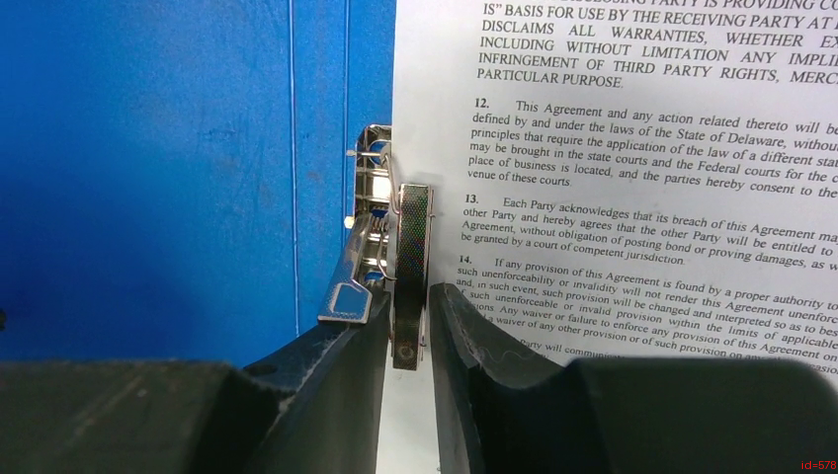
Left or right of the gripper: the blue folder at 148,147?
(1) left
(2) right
(1)
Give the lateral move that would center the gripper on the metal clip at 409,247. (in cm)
0.1 cm right.
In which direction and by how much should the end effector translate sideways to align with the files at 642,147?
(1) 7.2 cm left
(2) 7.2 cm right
(2)
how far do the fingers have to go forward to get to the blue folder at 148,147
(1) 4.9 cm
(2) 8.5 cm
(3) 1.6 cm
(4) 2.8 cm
(1)
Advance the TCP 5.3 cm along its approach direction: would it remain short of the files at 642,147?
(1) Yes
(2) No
(2)
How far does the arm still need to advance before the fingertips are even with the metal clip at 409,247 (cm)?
1.0 cm.
